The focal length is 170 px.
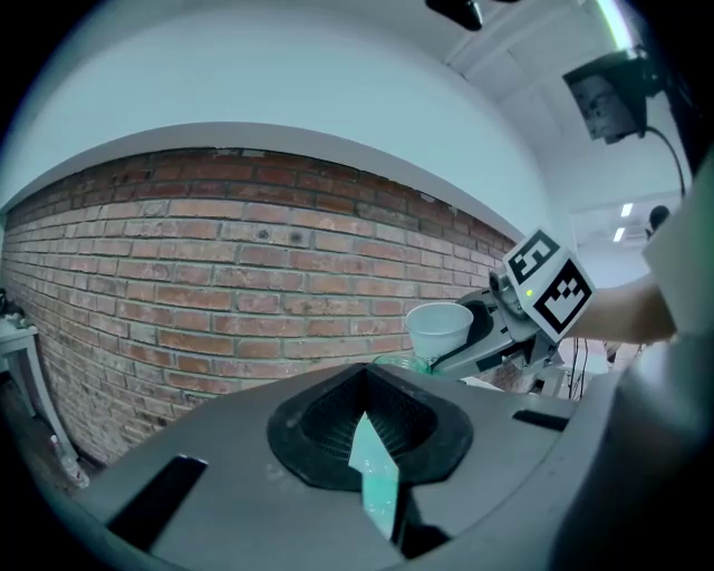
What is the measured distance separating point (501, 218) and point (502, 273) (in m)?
0.655

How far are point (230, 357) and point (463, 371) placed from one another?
1.565 ft

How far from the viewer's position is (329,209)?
0.434 meters

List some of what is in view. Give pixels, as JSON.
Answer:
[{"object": "cup", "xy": [438, 330]}]

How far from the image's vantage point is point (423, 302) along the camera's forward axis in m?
0.547

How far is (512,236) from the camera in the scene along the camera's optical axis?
715mm

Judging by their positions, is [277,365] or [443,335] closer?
[443,335]

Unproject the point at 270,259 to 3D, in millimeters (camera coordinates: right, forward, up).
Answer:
(-220, 380, 61)

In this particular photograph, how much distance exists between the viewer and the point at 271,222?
1.247ft

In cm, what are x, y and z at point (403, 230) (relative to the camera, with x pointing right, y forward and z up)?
(13.8, 52.2, 17.5)

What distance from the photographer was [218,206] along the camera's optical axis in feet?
1.074

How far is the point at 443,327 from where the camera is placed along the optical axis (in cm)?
20.0

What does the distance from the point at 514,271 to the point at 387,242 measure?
1.270ft

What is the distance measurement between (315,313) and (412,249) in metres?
0.363

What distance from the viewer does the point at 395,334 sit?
0.505 metres

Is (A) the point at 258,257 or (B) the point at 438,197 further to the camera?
(B) the point at 438,197

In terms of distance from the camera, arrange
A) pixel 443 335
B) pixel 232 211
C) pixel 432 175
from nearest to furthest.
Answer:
pixel 443 335 < pixel 232 211 < pixel 432 175

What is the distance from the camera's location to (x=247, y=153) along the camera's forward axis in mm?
345
